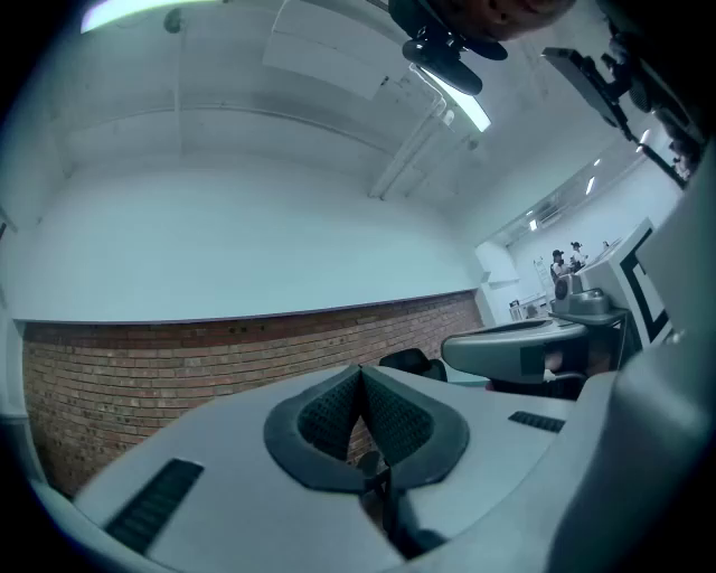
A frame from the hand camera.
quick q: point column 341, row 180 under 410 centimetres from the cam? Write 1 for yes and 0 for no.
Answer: 1
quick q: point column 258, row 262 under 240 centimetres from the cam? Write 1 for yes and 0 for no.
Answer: 1
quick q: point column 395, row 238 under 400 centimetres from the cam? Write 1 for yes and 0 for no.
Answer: 1
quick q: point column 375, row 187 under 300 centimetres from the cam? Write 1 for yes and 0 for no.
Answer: 1
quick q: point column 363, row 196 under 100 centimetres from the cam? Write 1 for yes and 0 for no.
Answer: 0
